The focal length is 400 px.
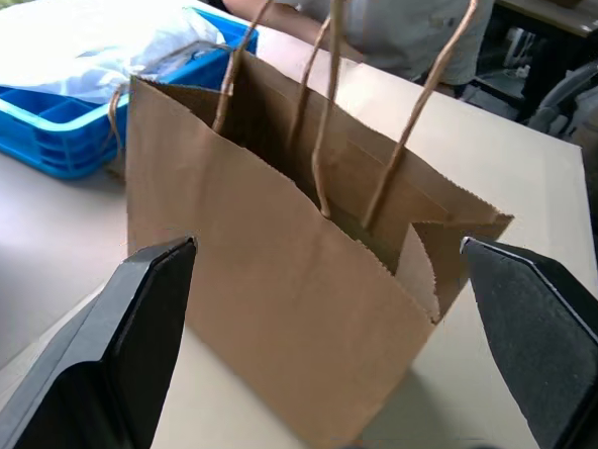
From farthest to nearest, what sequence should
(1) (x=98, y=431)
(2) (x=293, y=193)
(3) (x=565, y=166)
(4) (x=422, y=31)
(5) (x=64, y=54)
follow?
(4) (x=422, y=31)
(3) (x=565, y=166)
(5) (x=64, y=54)
(2) (x=293, y=193)
(1) (x=98, y=431)

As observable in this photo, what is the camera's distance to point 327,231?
16.2 centimetres

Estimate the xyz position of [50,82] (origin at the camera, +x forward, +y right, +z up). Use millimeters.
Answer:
(350, -221, 126)

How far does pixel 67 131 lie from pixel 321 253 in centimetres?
27.2

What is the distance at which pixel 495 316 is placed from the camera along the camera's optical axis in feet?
0.29

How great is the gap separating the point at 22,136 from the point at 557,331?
0.41 metres

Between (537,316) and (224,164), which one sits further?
(224,164)

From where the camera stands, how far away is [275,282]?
19.3 cm

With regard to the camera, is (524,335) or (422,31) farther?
(422,31)

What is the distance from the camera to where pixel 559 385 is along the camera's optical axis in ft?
0.22

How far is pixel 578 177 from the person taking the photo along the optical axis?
0.56m

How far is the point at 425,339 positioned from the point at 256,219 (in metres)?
0.09

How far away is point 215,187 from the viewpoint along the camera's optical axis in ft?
0.64

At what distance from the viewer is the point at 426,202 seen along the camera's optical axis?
0.21m

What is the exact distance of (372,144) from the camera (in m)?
0.22

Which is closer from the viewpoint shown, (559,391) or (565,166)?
(559,391)

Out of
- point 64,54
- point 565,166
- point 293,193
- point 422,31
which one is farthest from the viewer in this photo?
point 422,31

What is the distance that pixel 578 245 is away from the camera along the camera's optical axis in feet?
1.46

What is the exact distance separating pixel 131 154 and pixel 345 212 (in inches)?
5.07

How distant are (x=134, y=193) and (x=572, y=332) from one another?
0.23m

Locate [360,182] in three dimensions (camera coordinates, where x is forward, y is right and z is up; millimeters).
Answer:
(230, 35, 24)

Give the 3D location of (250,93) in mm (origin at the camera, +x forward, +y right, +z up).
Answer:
(254, -31, 83)

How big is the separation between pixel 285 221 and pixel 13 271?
0.23 m
